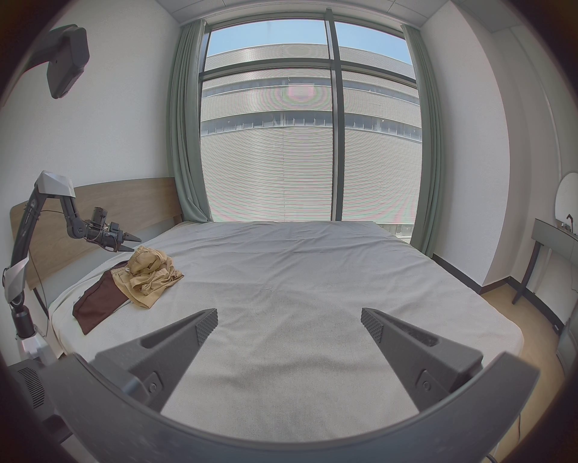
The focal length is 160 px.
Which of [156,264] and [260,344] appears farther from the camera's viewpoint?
[156,264]

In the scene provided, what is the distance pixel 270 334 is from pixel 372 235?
3.243ft

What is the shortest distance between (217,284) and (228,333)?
0.23m

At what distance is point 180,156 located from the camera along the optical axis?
120.5cm

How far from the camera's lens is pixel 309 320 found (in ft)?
1.29

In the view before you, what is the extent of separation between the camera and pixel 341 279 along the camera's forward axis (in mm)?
574

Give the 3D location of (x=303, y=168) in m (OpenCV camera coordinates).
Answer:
(0.147, -0.618, 1.468)

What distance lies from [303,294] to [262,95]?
1.75 m

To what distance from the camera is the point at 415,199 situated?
4.555 feet

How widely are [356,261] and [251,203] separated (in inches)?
45.98

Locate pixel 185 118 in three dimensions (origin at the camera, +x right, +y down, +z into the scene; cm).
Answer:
(-98.1, -107.8, 111.2)

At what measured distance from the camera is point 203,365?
0.26 meters

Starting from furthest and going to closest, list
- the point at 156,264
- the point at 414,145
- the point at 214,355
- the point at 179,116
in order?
the point at 414,145 > the point at 179,116 > the point at 156,264 > the point at 214,355

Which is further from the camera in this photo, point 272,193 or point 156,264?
point 272,193

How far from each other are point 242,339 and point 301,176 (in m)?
1.43

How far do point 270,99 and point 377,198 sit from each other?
57.21 inches

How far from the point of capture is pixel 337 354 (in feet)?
0.94

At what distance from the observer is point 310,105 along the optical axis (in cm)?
127.6

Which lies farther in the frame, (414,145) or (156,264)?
(414,145)

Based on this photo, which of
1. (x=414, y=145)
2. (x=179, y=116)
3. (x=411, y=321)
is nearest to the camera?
(x=411, y=321)

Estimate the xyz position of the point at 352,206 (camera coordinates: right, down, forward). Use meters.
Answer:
(0.632, -0.248, 1.457)

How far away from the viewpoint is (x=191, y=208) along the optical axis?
1.37m

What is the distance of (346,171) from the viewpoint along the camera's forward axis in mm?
1360
